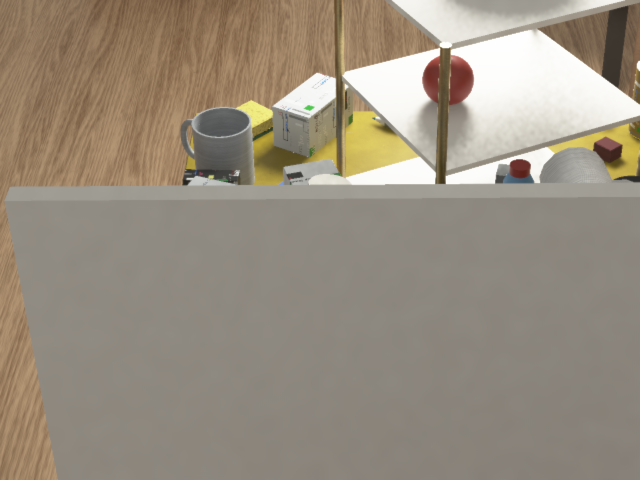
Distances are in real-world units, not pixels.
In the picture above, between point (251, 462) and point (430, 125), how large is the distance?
0.72 metres

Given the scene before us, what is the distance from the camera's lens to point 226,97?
363.0 cm

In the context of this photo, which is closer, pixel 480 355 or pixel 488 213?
pixel 488 213

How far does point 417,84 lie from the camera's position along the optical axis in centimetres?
189.1

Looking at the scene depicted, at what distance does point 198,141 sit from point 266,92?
169.6 cm

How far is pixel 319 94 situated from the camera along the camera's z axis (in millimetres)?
2109

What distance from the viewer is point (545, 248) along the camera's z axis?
1.07m

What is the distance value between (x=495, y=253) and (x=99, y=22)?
311.5 cm

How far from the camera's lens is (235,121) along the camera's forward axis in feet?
6.66

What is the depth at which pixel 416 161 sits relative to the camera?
6.769ft

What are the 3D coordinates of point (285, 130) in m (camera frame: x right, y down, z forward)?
(-0.054, -0.171, 2.093)

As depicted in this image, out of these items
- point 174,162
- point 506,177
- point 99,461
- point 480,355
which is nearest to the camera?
point 480,355

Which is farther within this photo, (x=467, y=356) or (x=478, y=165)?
(x=478, y=165)

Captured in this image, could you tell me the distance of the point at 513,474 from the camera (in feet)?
3.99

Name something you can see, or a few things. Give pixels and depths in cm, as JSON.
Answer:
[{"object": "mug", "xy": [219, 147], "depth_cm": 196.0}]

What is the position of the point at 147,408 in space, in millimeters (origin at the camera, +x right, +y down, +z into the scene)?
(-151, 148, 1178)

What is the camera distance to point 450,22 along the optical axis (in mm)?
1649

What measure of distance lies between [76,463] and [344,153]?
0.88 m
